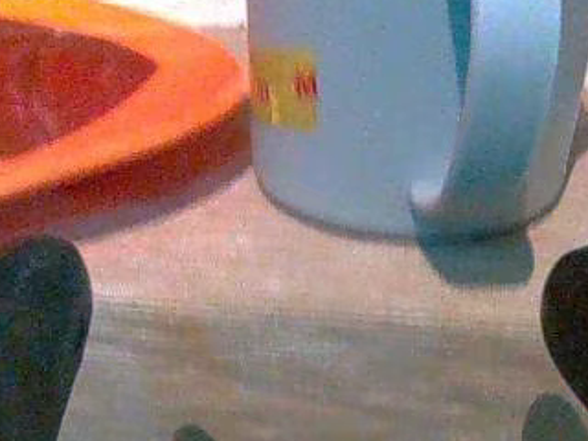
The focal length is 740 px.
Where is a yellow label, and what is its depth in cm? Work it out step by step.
Location: (283, 72)
Edge pixels: (283, 48), (283, 125)
Size in pixels = 125 - 48 = 77 px
True size ~ 1.6 cm
Depth = focal length * true size / size in pixels = 740 * 1.6 / 77 = 15.4 cm
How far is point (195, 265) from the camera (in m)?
0.155
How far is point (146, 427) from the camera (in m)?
0.153
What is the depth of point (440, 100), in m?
0.136
